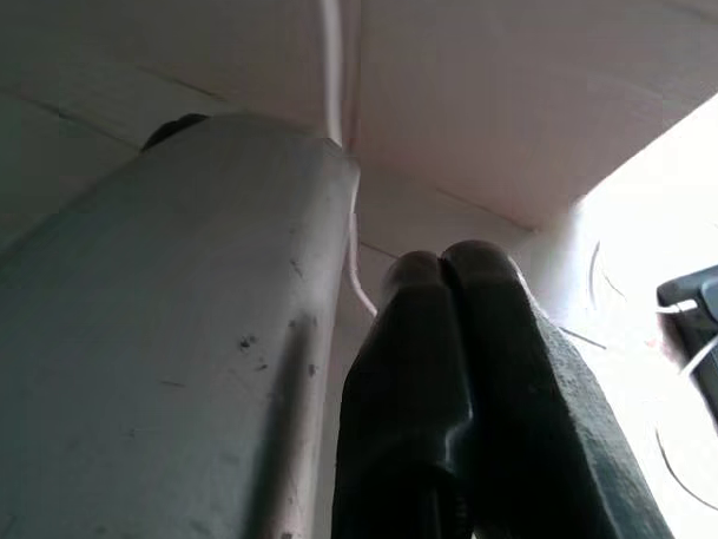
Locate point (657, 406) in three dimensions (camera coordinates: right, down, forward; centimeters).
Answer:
(28.6, 13.1, 45.5)

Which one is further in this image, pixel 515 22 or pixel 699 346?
pixel 699 346

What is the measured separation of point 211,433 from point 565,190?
45.8cm

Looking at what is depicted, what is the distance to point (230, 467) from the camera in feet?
0.231

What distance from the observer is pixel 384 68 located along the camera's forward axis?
38.7 centimetres

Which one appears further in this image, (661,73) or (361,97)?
(361,97)

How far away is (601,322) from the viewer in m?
0.476

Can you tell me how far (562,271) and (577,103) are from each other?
0.653ft

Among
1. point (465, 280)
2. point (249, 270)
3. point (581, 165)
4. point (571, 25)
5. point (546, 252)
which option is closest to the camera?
point (465, 280)

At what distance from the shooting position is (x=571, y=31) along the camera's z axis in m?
0.284

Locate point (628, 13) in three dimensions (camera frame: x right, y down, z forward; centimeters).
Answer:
(14.8, -14.1, 25.9)

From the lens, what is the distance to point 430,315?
0.070m

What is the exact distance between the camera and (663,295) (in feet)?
1.586

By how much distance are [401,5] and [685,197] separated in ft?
1.312

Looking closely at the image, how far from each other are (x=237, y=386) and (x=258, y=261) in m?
0.032

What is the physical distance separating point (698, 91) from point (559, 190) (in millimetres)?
177

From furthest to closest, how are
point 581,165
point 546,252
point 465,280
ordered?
1. point 546,252
2. point 581,165
3. point 465,280

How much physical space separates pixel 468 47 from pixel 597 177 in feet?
0.595

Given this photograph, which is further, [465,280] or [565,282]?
[565,282]

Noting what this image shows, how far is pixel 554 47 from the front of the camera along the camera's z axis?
0.301 metres

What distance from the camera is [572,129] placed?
14.57 inches

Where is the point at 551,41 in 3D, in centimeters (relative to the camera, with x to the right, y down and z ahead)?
(12.1, -14.3, 29.7)

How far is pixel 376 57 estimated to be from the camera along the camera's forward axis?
1.236ft
